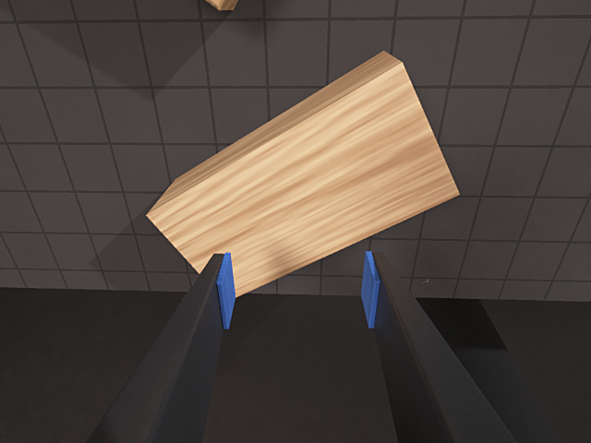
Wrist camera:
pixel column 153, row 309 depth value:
46.8 inches
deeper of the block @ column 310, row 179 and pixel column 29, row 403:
pixel column 29, row 403
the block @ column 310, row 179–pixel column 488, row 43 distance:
3.4 inches
